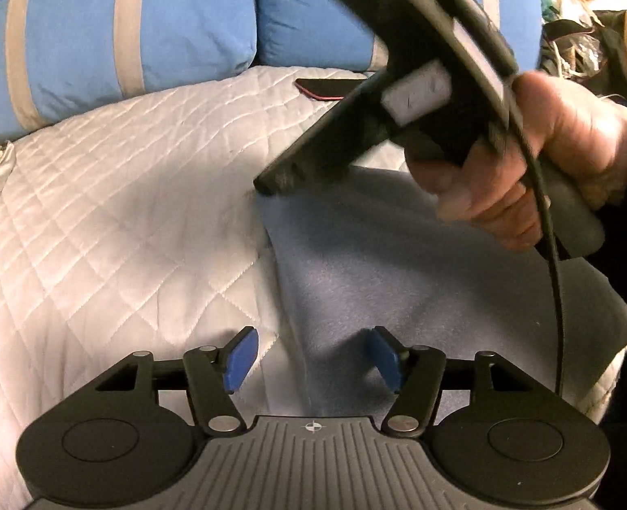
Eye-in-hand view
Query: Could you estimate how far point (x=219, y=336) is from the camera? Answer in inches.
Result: It's 6.7 in away.
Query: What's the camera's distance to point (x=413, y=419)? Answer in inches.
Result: The depth is 2.4 in.
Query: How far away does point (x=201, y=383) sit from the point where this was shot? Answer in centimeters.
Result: It's roughly 7.4 cm from the lens.
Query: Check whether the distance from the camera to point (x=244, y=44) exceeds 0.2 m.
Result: yes
